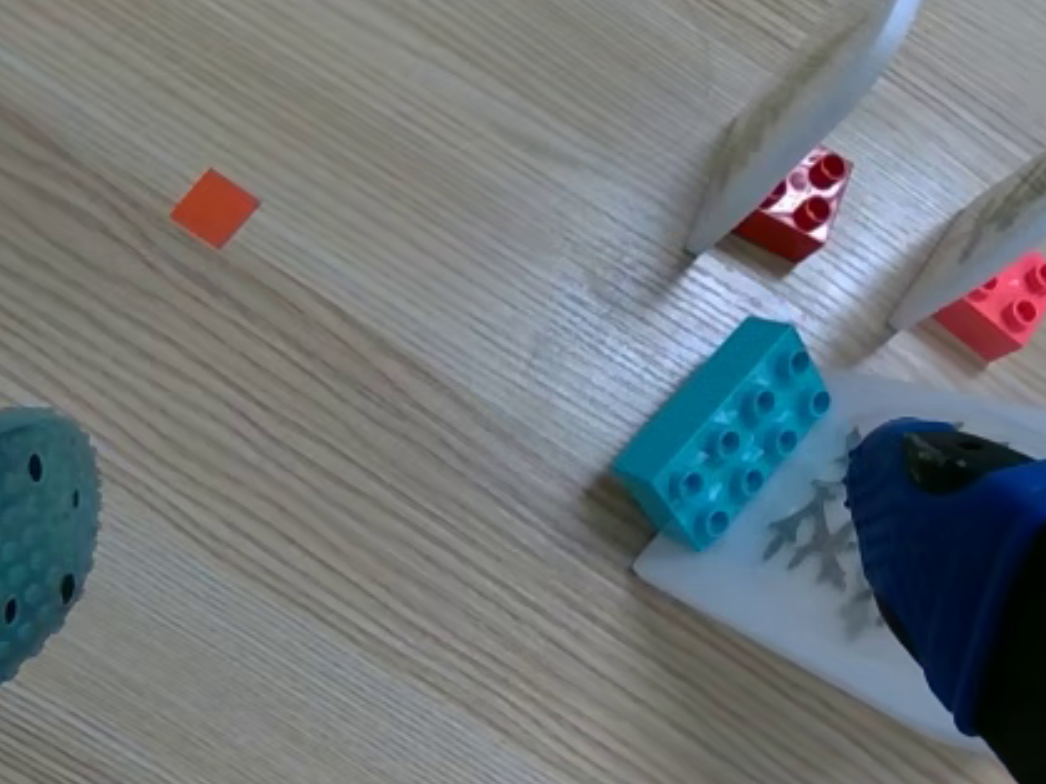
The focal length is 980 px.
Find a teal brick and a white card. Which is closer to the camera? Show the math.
Teal brick: at (712, 445), depth ≈ 27.5 cm
White card: at (857, 43), depth ≈ 23.1 cm
Depths: 23.1 < 27.5
Closer: white card
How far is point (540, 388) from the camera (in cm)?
30.8
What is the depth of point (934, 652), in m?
0.10
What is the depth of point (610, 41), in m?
0.33
